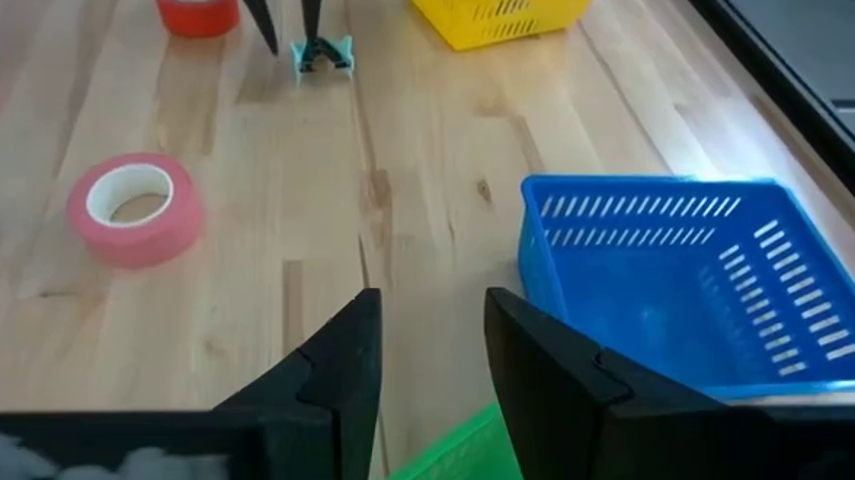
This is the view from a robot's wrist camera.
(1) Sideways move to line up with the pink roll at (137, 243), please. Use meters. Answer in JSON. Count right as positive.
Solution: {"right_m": -0.143}
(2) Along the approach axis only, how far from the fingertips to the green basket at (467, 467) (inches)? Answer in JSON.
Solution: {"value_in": 2.1}
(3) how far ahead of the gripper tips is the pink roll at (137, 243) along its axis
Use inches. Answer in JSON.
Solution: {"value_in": 4.9}
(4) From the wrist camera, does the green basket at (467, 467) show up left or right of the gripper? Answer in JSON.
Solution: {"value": "right"}
